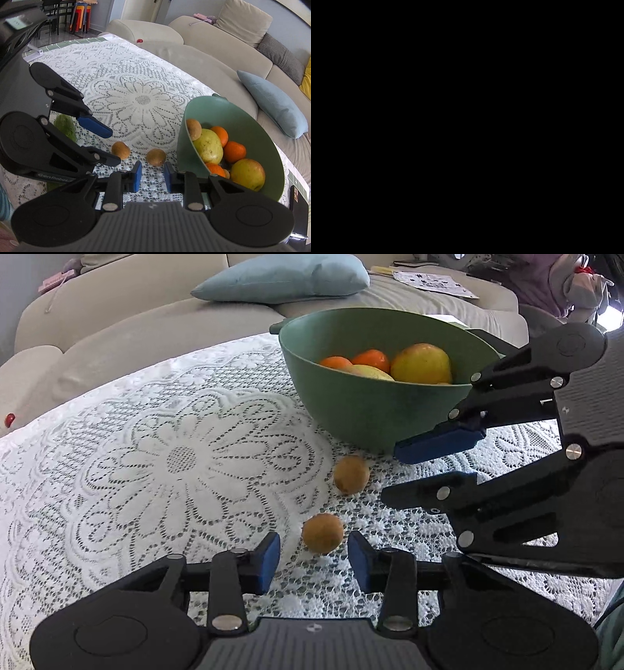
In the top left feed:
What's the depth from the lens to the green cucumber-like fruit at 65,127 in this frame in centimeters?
16.9 cm
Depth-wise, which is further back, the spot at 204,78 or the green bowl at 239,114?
the spot at 204,78
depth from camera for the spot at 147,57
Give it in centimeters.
50.4 cm
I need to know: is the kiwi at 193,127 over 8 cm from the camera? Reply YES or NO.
YES
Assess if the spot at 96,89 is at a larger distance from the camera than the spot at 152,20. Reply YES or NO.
NO
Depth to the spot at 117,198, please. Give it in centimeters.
6.4 cm
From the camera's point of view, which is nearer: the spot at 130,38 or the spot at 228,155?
the spot at 228,155
